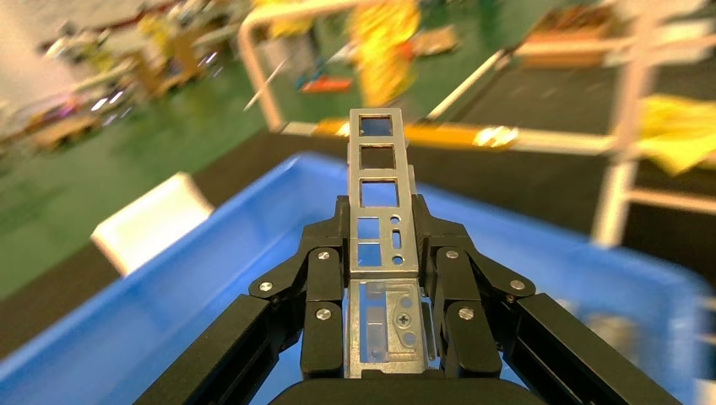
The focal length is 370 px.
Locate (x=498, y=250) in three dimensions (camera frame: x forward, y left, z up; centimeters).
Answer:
(30.7, -11.7, -3.6)

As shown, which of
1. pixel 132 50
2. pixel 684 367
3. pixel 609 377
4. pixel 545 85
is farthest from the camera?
pixel 132 50

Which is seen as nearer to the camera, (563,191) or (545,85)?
(563,191)

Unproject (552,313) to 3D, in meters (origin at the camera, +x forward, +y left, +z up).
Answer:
(0.095, -0.050, -0.028)

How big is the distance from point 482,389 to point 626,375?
0.112ft

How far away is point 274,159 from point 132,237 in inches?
11.72

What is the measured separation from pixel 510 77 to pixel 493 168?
37.72 inches

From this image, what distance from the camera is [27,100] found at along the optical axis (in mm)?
3787

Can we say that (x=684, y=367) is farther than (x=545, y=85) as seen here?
No

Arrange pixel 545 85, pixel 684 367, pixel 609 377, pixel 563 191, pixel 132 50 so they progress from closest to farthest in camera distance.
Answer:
pixel 609 377 → pixel 684 367 → pixel 563 191 → pixel 545 85 → pixel 132 50

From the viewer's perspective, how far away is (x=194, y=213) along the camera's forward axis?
0.475 m

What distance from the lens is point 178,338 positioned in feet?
1.042

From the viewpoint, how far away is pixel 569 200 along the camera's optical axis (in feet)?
1.373

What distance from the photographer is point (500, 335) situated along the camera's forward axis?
0.109 m

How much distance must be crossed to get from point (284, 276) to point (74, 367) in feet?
0.836

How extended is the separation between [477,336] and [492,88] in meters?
1.285

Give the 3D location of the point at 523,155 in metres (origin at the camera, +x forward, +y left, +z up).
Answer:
(0.497, -0.223, 0.070)

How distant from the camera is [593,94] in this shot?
1106 millimetres

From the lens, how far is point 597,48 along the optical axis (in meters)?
1.246

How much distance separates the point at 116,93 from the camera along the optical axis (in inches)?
167.46

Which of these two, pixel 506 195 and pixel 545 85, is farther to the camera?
pixel 545 85

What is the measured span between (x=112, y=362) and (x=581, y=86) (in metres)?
1.358

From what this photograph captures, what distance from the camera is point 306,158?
1.311 ft
